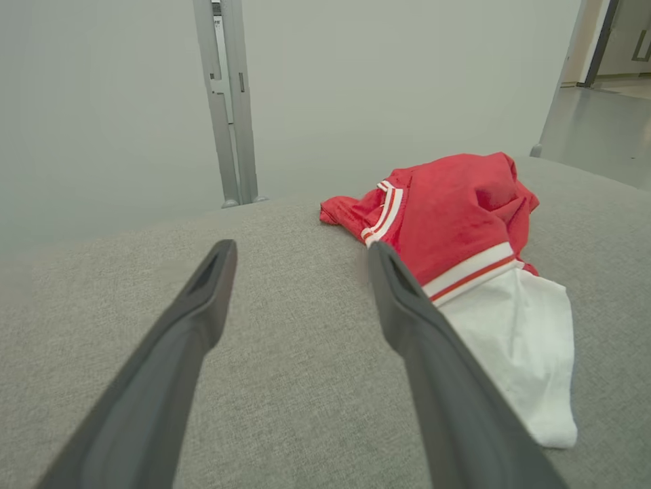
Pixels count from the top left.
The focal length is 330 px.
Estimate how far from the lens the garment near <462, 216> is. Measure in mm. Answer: About 240 mm.
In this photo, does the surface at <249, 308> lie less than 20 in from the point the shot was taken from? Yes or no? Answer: yes
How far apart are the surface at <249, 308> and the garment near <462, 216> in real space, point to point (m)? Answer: Best guess: 0.173 m.
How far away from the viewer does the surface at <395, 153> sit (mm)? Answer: Looks like 888 mm.
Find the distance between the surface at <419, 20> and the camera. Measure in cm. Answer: Estimated at 73.2 cm.
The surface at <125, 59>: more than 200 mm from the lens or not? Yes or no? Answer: yes
